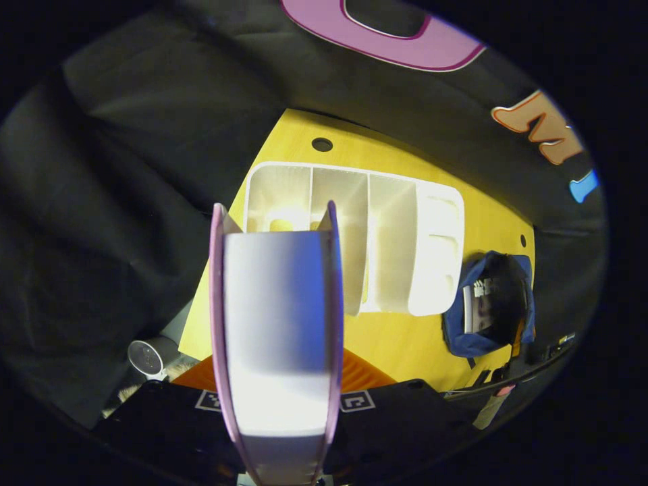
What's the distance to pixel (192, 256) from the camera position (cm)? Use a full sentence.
The camera sees pixel (192, 256) at a depth of 77.0 cm.
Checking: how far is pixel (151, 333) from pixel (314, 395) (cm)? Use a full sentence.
As the crow flies, pixel (151, 333) to pixel (314, 395) is 121.7 cm.
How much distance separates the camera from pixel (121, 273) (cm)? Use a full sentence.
In this image, the depth of pixel (121, 273) is roughly 42.5 cm.
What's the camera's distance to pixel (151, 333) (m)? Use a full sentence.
From where the picture was taken, pixel (151, 333) is about 0.769 m away.
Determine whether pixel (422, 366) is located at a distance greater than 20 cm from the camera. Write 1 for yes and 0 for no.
1
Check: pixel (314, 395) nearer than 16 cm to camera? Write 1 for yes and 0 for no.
1
